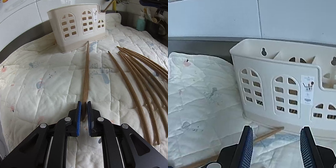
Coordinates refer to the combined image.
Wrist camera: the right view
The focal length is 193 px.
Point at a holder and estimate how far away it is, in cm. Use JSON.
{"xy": [293, 86], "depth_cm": 27.5}
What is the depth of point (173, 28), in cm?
49.8
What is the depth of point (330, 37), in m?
0.36
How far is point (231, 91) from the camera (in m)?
0.45
